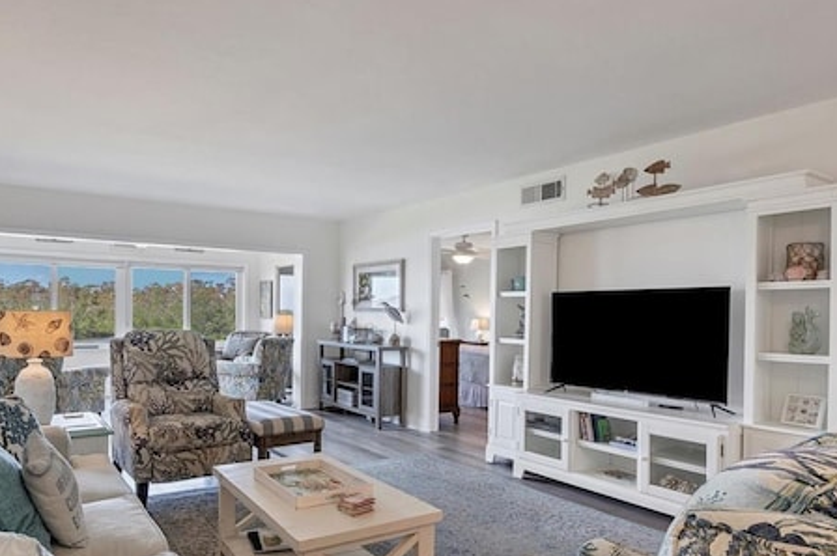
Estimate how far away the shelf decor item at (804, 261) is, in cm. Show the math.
Opposite edges: (784, 261), (825, 261)
True size ≈ 21.2 cm
Apparent size = 825 - 784 = 41 px
Focal length ≈ 550 px
Distance from the camera = focal length · true size / apparent size = 550 · 21.2 / 41 = 284.4 cm
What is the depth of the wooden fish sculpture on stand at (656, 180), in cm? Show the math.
Opposite edges: (636, 189), (680, 189)
True size ≈ 27.0 cm
Apparent size = 680 - 636 = 44 px
Distance from the camera = focal length · true size / apparent size = 550 · 27.0 / 44 = 337.5 cm
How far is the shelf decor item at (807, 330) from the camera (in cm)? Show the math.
Opposite edges: (805, 306), (805, 354)
True size ≈ 25.9 cm
Apparent size = 354 - 306 = 48 px
Distance from the camera = focal length · true size / apparent size = 550 · 25.9 / 48 = 296.8 cm
